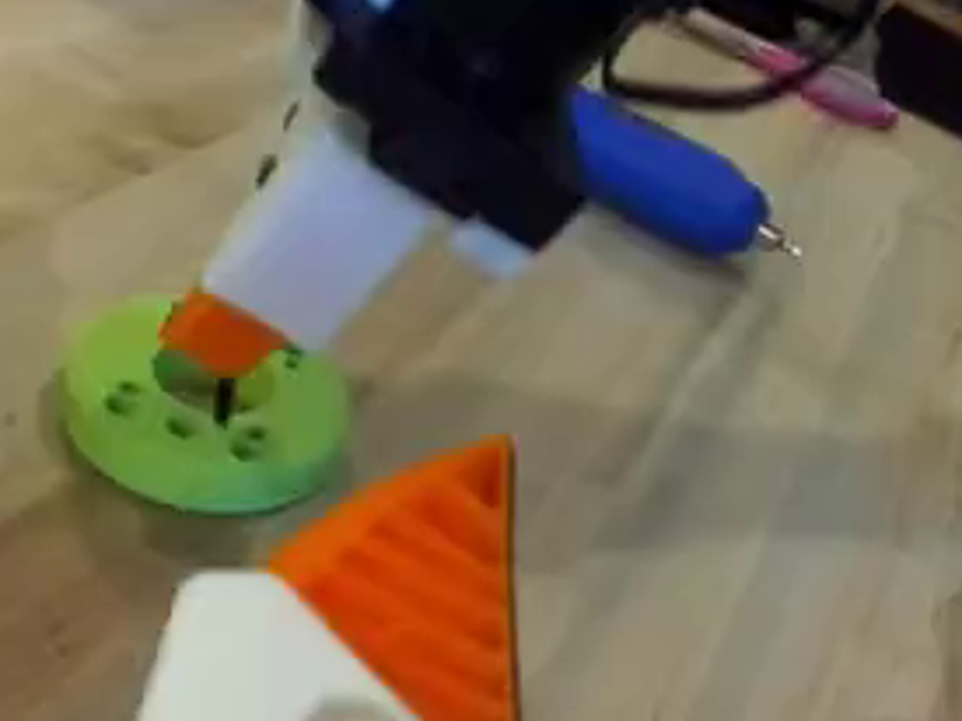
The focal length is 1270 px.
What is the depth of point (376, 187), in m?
0.28
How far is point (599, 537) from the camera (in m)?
0.43
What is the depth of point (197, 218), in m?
0.50
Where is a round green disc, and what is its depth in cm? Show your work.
Pixel: (246, 467)
Edge pixels: (64, 362), (334, 467)
Size in pixels = √((334 − 64)² + (467 − 362)²) = 290 px
Physical size ≈ 8.7 cm
Distance from the camera = focal length × physical size / size in pixels = 1270 × 8.7 / 290 = 38.1 cm
